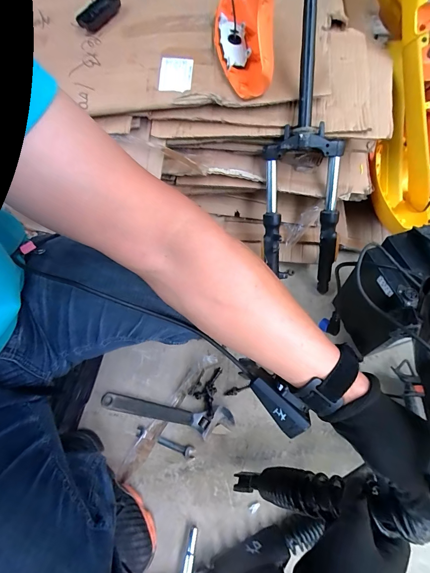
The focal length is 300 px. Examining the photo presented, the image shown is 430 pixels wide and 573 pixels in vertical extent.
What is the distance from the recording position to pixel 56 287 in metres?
0.369

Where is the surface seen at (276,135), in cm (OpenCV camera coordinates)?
(13.7, -33.4, 64.0)

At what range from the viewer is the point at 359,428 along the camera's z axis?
0.837 feet

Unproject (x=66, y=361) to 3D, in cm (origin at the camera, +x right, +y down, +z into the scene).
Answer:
(-22.4, 11.4, 46.0)

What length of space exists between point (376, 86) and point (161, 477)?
0.968 m

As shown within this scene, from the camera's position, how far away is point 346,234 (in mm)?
817

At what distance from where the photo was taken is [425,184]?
0.722 meters

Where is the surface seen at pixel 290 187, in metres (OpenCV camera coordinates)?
(0.184, -0.239, 0.698)

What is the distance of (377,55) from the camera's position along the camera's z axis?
65.6cm

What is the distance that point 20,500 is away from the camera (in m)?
0.267

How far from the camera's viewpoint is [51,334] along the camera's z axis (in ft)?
1.362

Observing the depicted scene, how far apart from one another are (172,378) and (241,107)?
623 millimetres

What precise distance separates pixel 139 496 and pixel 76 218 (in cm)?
60.3

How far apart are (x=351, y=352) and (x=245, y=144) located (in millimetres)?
566

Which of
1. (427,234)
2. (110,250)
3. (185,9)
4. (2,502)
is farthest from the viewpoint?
(185,9)

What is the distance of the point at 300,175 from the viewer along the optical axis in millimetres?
714

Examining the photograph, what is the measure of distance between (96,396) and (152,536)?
0.970 ft

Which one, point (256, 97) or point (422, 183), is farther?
point (422, 183)

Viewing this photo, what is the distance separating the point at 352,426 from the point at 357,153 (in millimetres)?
710

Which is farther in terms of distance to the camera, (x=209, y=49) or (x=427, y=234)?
(x=209, y=49)

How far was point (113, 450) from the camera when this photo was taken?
2.104 feet

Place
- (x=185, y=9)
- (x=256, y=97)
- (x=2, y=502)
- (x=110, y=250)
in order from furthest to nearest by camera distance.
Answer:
(x=185, y=9), (x=256, y=97), (x=2, y=502), (x=110, y=250)

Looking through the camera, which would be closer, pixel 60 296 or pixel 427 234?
pixel 60 296
